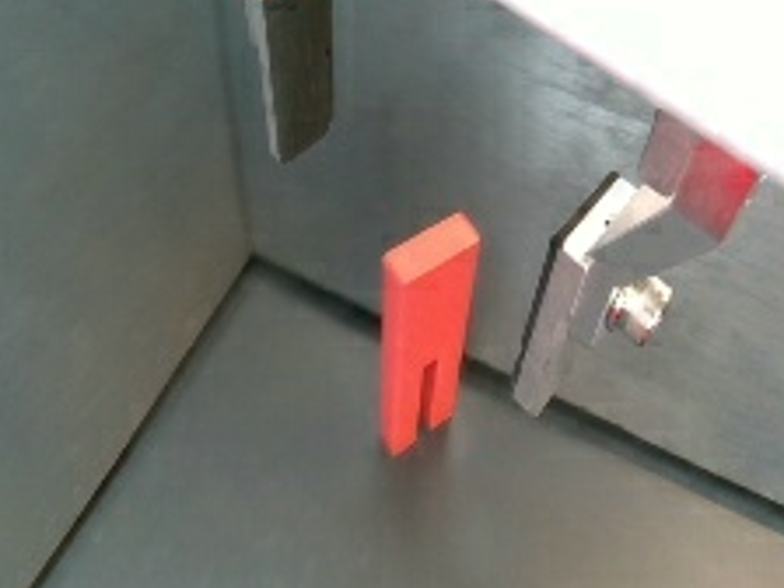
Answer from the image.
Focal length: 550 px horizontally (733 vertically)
Q: Give me the depth of the red board at pixel (428,278). Answer in cm.
A: 22.4
Q: From end to end, how long is the red board at pixel (428,278), in cm?
A: 9.5
